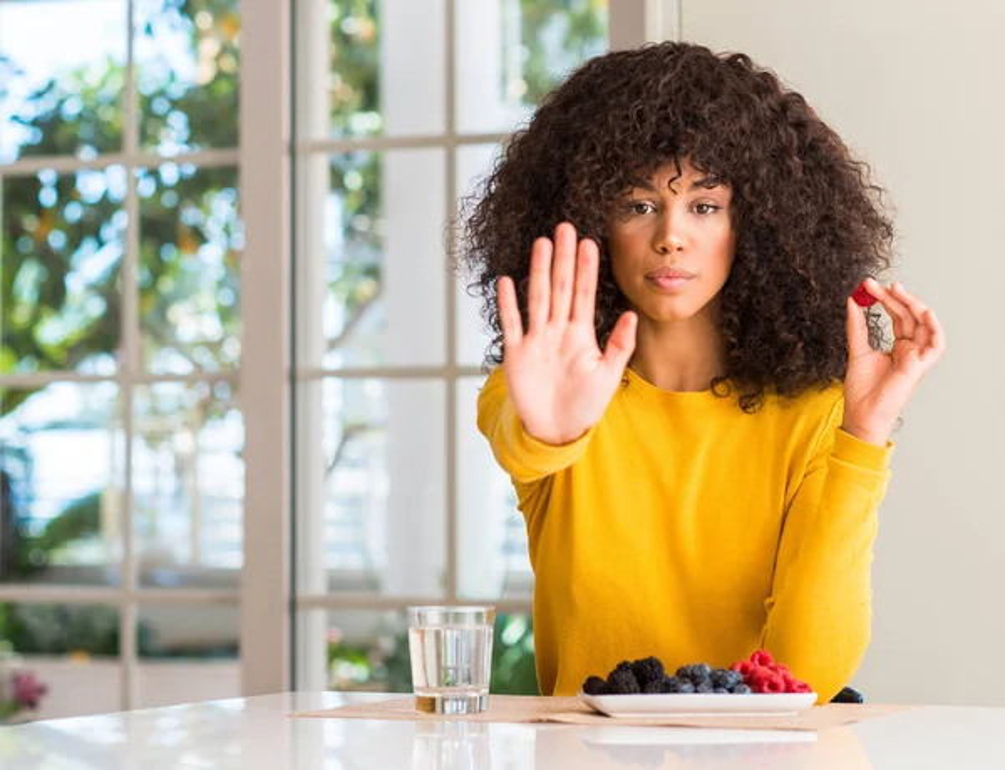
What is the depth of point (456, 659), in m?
1.63
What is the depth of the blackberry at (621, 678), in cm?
162.9
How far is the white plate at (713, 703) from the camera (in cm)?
160.9
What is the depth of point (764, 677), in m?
1.64
